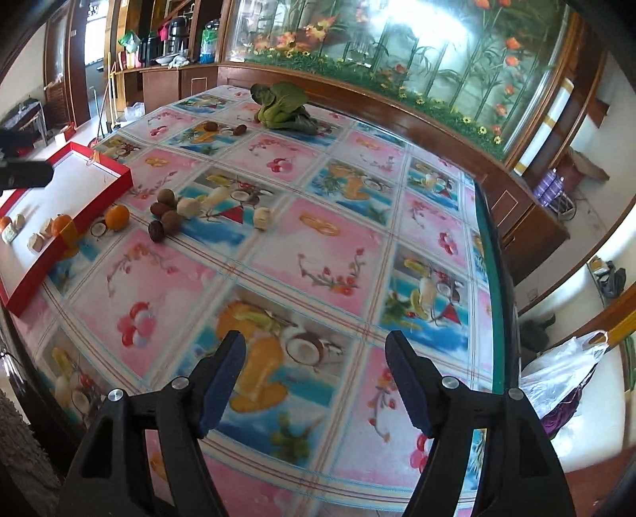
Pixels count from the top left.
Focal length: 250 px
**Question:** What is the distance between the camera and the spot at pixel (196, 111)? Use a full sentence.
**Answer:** Measured from the camera, the spot at pixel (196, 111) is 433mm away.

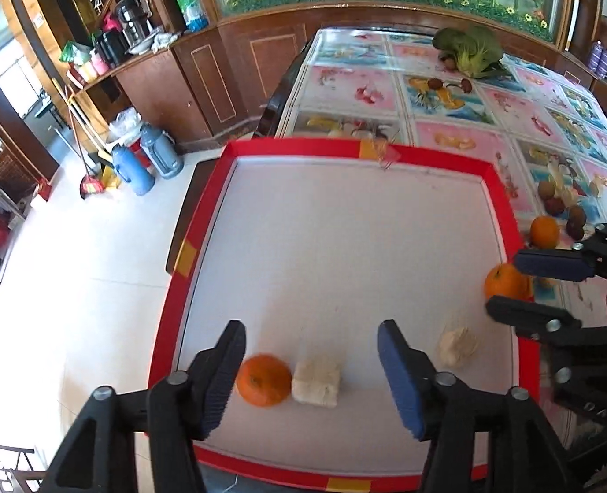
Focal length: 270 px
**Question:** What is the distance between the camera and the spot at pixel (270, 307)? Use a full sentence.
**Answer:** Measured from the camera, the spot at pixel (270, 307) is 185mm away.

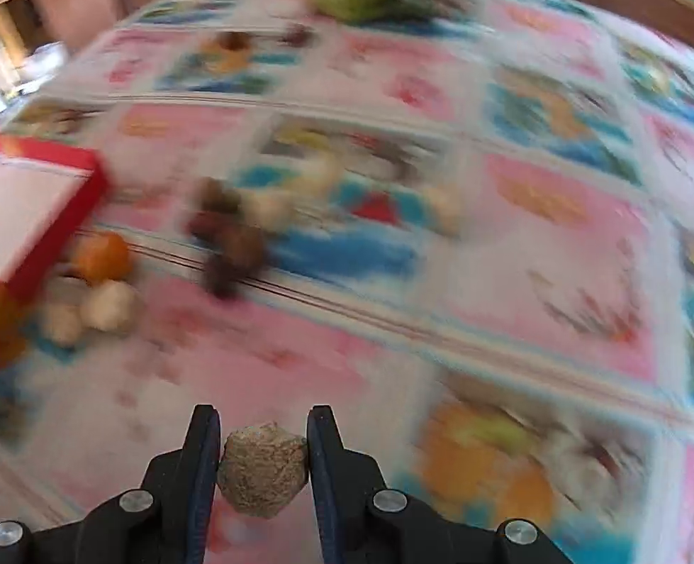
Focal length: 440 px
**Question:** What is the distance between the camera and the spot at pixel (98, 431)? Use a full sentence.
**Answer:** Measured from the camera, the spot at pixel (98, 431) is 169mm away.

